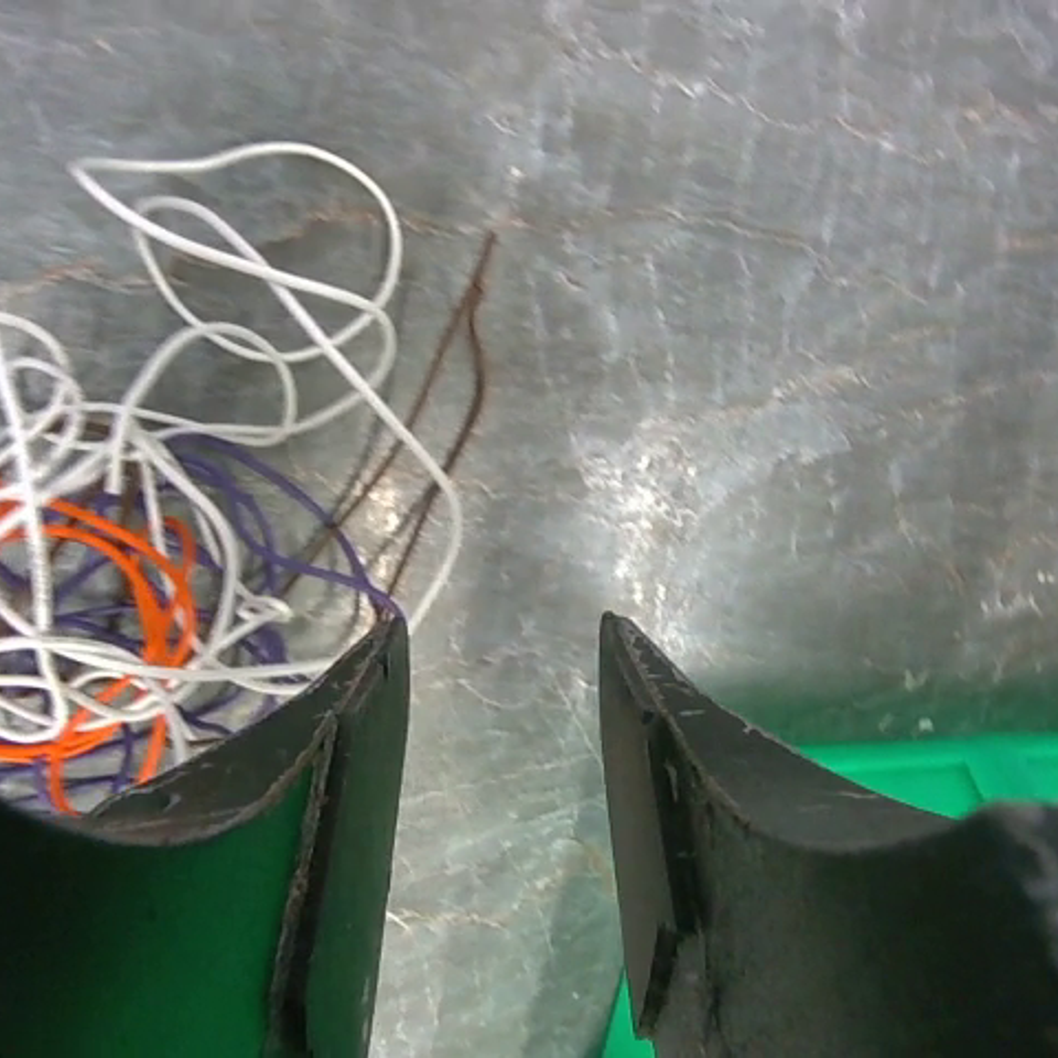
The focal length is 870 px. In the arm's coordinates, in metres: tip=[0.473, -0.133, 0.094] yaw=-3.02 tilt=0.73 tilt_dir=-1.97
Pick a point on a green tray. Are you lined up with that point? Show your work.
Green tray: at (948, 776)
Going straight down, the gripper lands at: (375, 534)
Offset right in the image ≈ 0.183 m
Offset up in the image ≈ -0.096 m
Image right, in the arm's axes = (cos(yaw), sin(yaw)) = (cos(-3.02), sin(-3.02)) = (-0.993, -0.121)
Image up, in the arm's axes = (-sin(yaw), cos(yaw)) = (0.121, -0.993)
Move = offset right × image right + offset up × image up = 0.183 × (-0.993, -0.121) + (-0.096) × (0.121, -0.993) = (-0.193, 0.073) m
New position = tip + move = (0.473, -0.133) + (-0.193, 0.073) = (0.280, -0.060) m
Length of the move = √((-0.193)² + 0.073²) = 0.206 m
Lined up (within 0.02 m)? 0.206 ≥ 0.02, so no
